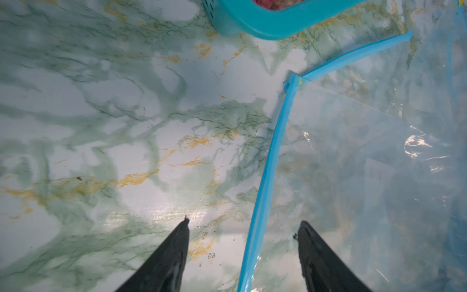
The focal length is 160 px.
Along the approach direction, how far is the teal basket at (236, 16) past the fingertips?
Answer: 1.6 inches
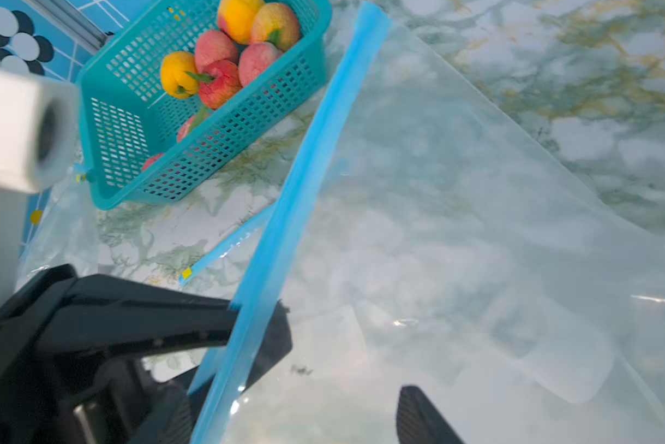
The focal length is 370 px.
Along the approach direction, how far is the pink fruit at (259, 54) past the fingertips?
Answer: 16.5 inches
